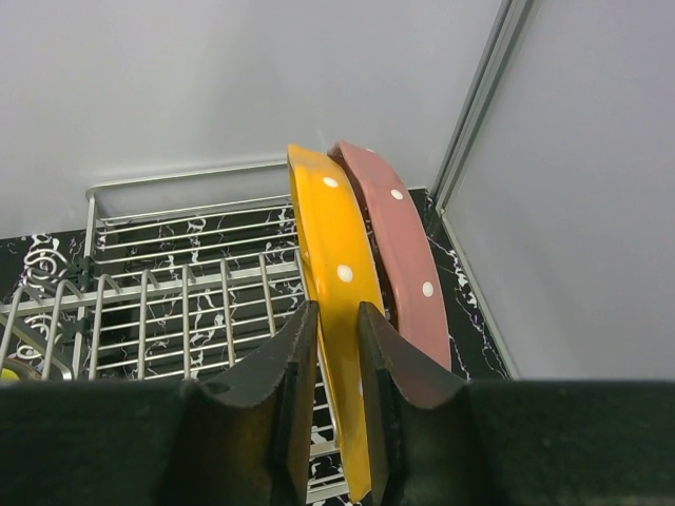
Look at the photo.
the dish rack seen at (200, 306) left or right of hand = Left.
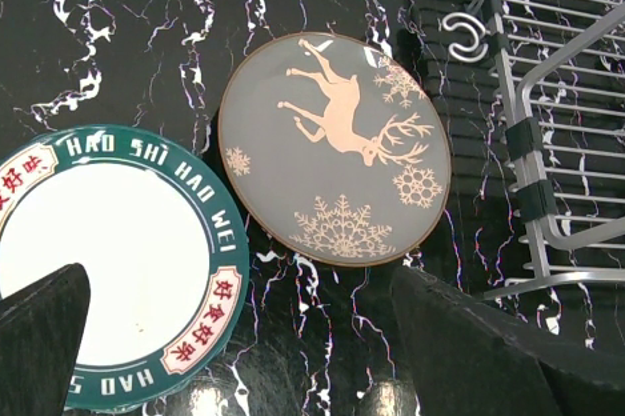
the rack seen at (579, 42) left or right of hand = Right.
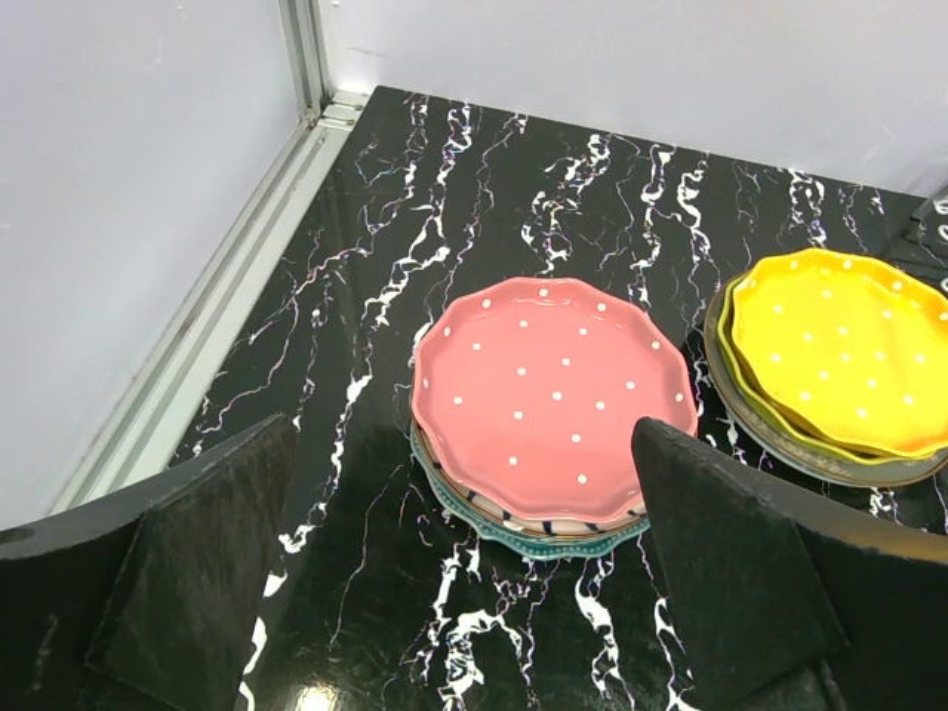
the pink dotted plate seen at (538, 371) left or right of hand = Right.
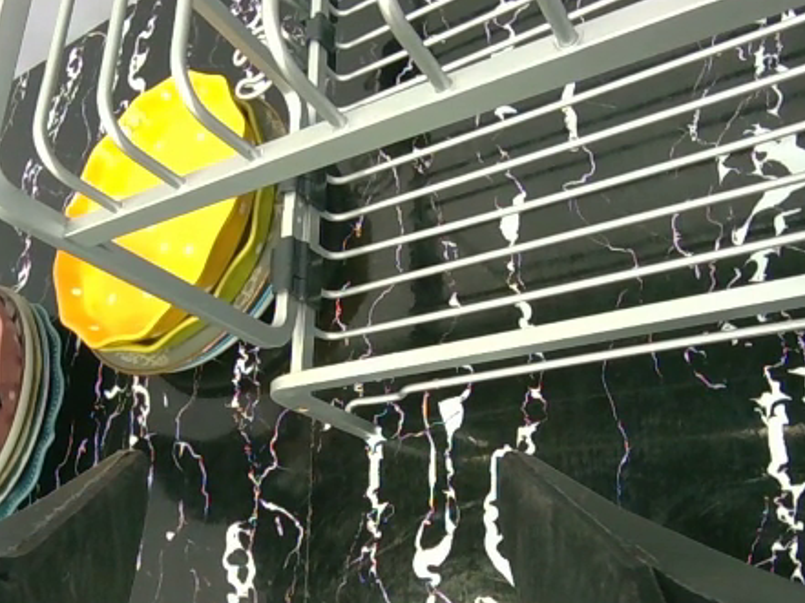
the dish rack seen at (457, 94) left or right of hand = Right.
